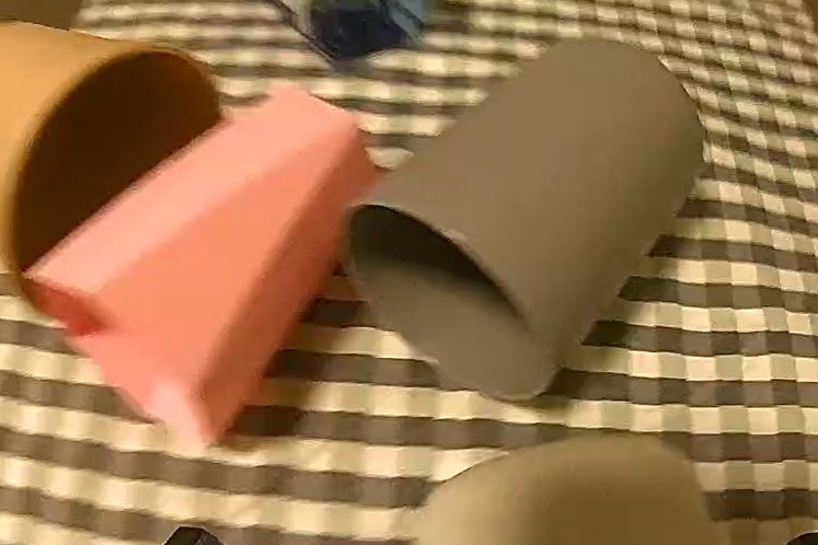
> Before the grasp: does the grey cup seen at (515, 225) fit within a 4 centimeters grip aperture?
No.
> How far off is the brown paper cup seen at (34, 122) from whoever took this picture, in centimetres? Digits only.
13.2
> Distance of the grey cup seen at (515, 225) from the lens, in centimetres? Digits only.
15.3
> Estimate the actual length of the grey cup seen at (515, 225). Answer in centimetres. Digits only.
11.7
